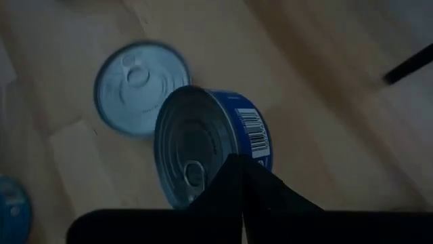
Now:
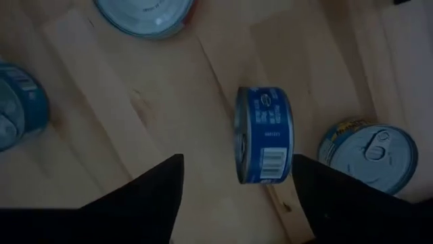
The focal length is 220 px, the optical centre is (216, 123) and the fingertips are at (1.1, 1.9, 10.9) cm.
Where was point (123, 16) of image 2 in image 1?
[123, 119]
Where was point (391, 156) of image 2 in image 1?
out of view
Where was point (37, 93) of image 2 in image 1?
[22, 208]
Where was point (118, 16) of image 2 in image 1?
[119, 119]
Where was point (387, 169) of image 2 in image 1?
out of view
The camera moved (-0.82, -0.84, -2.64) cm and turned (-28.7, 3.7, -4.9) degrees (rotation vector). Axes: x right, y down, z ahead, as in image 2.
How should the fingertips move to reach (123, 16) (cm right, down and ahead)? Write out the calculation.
Same point in image 1: (123, 119)
Lens distortion: small
Without the rotation = (123, 119) rotated by (28.7, -3.7, 4.9) degrees = (94, -16)
Disparity in y = -16 - 16 = -32 px
Pixels from centre = -16 - 123 = -139 px
Depth = (focal length × move down - pixels from centre × move ahead) / disparity = (220 × (-0.84) - (-139) × (-2.64)) / (-32) = (-184.8 - 366.96) / (-32) = -551.76 / (-32) = 17.2 cm
Right of the camera = (x - centre x) × depth / focal length = (123 - 216) × 17.2 / 220 = -7.3 cm
Down from the camera = (y - centre y) × depth / focal length = (16 - 123) × 17.2 / 220 = -8.4 cm
Offset = (right, down, depth) - fingertips = (-7.3, -8.4, 17.2) - (1.1, 1.9, 10.9) = (-8.4, -10.3, 6.3) cm
Between the fingers? no
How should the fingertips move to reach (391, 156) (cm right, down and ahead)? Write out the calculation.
Same point in image 1: out of view, so can't triangulate
Depth ≈ 21.6 cm
Right of the camera ≈ 17.4 cm
Down from the camera ≈ 3.3 cm
Offset = (right, down, depth) - fingertips = (17.4, 3.3, 21.6) - (1.1, 1.9, 10.9) = (16.3, 1.4, 10.7) cm
Between the fingers? no
